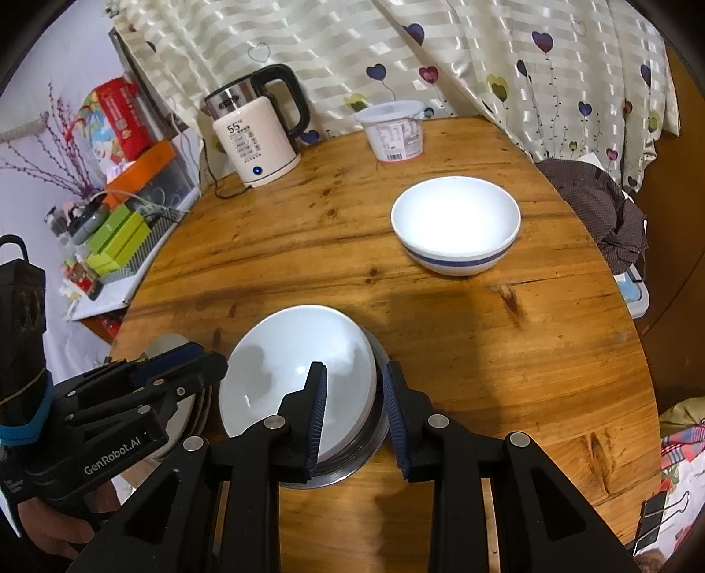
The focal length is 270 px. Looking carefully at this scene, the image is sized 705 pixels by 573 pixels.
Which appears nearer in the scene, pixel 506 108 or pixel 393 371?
pixel 393 371

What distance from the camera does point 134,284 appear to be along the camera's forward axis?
50.5cm

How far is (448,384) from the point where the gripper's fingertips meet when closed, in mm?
96

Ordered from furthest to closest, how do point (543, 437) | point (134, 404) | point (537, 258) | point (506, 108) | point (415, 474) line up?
point (506, 108)
point (537, 258)
point (543, 437)
point (134, 404)
point (415, 474)

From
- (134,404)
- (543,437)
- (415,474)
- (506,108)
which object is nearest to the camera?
(415,474)

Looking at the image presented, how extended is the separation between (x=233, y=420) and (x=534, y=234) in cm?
32.4

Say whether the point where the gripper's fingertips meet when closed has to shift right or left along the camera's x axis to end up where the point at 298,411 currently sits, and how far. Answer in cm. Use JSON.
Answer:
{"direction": "left", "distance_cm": 1.9}

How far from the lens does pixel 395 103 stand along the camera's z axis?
0.385 metres

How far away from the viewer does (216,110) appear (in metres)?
0.396

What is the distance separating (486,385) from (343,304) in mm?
150

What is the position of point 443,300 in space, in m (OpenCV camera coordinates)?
(0.082, 0.001, 0.233)

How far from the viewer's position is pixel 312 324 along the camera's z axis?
0.181m

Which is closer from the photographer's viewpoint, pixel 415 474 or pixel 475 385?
pixel 415 474

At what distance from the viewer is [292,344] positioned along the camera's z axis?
183 mm

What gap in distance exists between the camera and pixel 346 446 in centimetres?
12.6

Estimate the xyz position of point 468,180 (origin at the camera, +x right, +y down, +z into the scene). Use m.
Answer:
(0.113, -0.116, 0.229)

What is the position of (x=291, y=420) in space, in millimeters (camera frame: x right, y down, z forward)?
(-20, 40, 82)

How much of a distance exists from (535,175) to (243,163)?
21.15 inches

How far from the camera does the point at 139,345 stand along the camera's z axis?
0.338m

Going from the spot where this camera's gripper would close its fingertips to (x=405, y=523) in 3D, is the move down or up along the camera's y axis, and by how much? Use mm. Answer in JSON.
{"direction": "down", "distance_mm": 115}

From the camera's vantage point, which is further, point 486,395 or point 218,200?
point 218,200

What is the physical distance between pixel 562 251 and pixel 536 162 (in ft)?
1.746

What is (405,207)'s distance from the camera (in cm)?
23.6

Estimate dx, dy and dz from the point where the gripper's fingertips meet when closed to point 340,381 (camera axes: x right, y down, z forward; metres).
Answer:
(-0.008, 0.013, 0.027)

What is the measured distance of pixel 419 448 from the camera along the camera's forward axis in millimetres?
71

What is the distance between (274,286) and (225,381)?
0.164 m

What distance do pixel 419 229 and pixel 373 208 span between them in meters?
0.127
